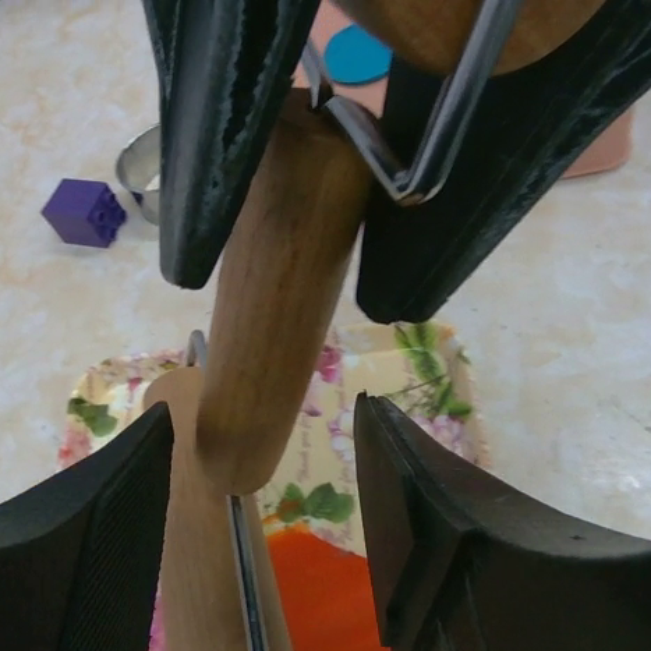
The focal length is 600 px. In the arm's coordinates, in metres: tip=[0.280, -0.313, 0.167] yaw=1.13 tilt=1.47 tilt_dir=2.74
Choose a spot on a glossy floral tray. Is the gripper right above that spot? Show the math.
Glossy floral tray: pixel (395, 361)
Going straight down, the gripper lands at: (370, 558)
Gap right in the image ~ 0.021 m
Gap up in the image ~ 0.096 m
Image right, in the arm's axes = (cos(yaw), sin(yaw)) = (cos(1.13), sin(1.13)) = (0.427, 0.904)
Image up, in the arm's axes = (-sin(yaw), cos(yaw)) = (-0.904, 0.427)
Move = gap right * image right + gap up * image up = 0.021 * (0.427, 0.904) + 0.096 * (-0.904, 0.427) = (-0.078, 0.060) m
New position = tip + move = (0.280, -0.313) + (-0.078, 0.060) = (0.202, -0.253) m
Length of the move = sqrt((-0.078)**2 + 0.060**2) = 0.098 m
Lined up (within 0.02 m)? 0.098 >= 0.02, so no
